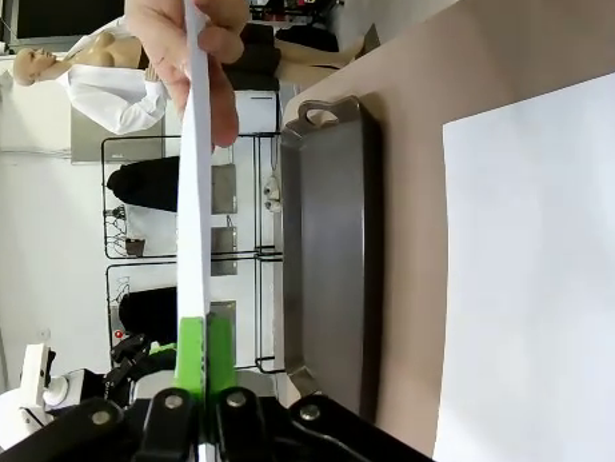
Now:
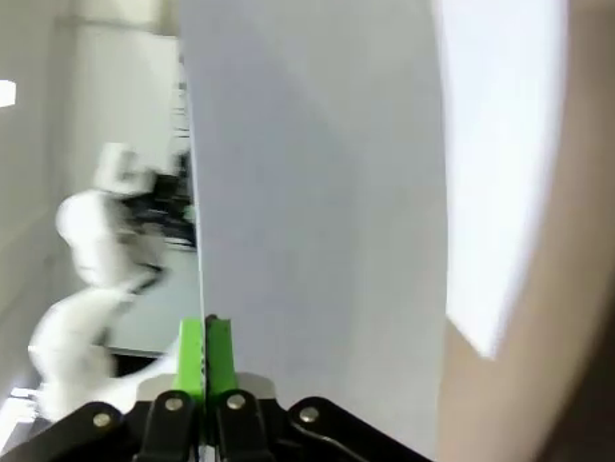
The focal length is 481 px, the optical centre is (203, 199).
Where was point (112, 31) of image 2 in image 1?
[29, 160]
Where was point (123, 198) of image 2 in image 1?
[50, 409]
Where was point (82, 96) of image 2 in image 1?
[4, 230]
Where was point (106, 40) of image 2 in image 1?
[23, 170]
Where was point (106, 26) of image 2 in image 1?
[22, 155]
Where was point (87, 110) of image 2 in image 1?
[11, 244]
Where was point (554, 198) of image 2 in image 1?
out of view
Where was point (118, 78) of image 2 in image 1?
[39, 208]
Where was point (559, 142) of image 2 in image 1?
out of view
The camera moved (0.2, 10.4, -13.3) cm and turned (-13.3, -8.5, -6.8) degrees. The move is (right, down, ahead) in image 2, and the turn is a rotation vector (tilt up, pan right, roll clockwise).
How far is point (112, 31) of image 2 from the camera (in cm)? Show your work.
In image 1: (29, 160)
Lens distortion: too large to triangulate
Depth by eye: about 456.2 cm
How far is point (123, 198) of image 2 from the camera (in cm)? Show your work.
In image 1: (50, 409)
Lens distortion: too large to triangulate
Depth by eye: about 73.7 cm
